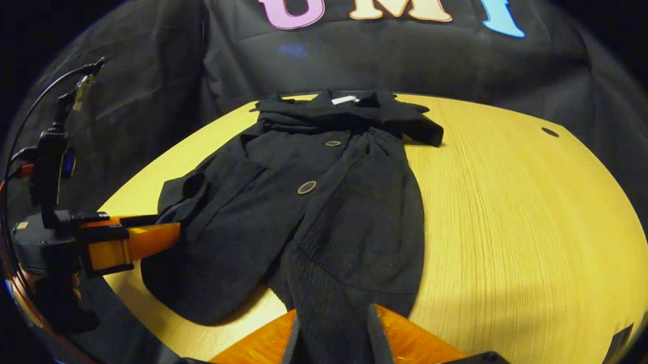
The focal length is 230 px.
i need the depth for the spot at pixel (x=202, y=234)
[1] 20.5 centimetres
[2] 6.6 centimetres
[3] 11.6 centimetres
1
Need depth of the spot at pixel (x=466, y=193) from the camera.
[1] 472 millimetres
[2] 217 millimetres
2
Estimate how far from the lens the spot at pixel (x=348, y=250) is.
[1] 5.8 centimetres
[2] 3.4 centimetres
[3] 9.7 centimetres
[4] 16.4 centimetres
4
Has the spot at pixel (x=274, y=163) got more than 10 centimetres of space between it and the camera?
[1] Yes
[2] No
1
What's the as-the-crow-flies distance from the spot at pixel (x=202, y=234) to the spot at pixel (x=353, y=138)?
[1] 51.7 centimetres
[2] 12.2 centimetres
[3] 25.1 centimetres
3
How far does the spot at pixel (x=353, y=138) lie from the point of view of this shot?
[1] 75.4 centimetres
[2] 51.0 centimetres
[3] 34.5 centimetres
3
